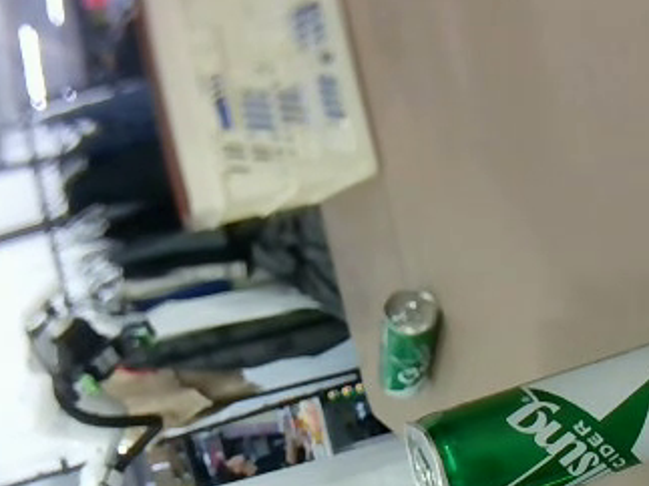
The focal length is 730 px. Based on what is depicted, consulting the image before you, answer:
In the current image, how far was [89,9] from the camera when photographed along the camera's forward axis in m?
4.149

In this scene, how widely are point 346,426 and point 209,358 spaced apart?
1.111 metres

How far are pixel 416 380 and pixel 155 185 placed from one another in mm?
1260

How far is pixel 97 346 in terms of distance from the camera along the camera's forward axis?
0.992 meters

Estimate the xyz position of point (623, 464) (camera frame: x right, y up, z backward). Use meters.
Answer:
(0.128, -0.093, -0.286)

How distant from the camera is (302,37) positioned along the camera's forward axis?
0.725 metres

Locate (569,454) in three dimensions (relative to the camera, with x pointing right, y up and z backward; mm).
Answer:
(98, -84, -276)

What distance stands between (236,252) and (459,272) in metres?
1.326

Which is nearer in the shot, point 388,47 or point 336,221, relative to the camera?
point 388,47

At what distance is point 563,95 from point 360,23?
36.0 centimetres

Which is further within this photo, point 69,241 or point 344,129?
point 69,241

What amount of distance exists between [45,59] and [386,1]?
3.998m

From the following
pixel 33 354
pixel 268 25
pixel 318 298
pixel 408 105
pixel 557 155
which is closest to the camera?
pixel 557 155

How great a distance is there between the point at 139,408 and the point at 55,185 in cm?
62.7

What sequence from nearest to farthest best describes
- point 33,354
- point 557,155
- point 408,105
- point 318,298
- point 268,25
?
point 557,155, point 408,105, point 268,25, point 33,354, point 318,298

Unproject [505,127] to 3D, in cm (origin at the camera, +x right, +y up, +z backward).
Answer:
(11.3, 7.5, -45.4)

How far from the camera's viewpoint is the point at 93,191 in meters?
1.818

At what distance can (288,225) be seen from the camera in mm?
1742

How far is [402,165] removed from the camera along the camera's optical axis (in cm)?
68.2

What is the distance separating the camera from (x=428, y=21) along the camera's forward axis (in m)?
0.535

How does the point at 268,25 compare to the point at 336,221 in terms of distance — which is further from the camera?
the point at 336,221

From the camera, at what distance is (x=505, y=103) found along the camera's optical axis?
17.61 inches

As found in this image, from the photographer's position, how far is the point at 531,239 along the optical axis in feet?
1.484
